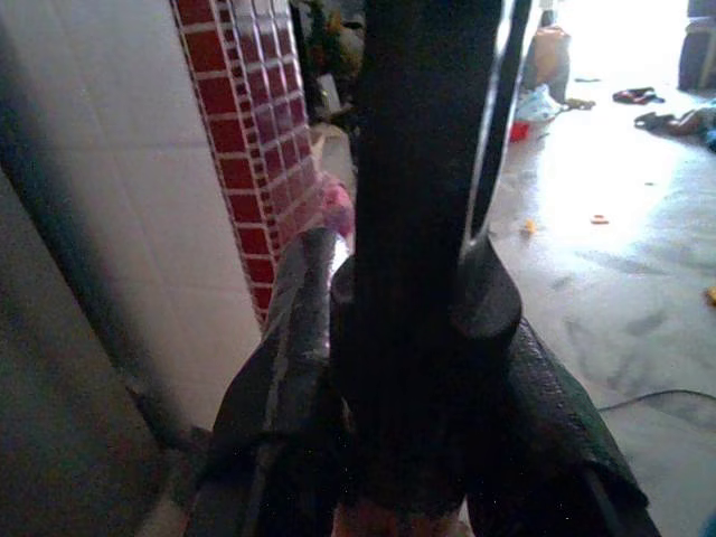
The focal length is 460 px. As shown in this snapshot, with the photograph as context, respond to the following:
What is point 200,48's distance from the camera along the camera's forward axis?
50.7 centimetres

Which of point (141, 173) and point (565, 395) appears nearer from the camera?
point (565, 395)

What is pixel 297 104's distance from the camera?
673mm

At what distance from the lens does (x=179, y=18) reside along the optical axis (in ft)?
1.624

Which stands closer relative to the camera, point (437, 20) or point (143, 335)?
point (437, 20)

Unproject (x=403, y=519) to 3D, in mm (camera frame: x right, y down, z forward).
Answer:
(6, 39, 70)

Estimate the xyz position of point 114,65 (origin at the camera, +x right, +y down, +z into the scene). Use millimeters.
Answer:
(-307, -250, 566)

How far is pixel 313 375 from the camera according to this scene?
62 millimetres

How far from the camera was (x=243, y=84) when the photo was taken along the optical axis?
533 mm

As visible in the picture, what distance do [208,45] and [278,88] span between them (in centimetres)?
12.6

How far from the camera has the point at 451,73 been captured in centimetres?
6.2

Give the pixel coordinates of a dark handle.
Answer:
(420, 224)

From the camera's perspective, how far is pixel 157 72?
0.545m

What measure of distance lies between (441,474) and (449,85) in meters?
0.054

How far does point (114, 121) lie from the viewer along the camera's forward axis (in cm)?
61.8

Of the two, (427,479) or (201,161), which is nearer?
(427,479)

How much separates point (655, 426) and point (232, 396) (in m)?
1.184

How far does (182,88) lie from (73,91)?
0.195 metres
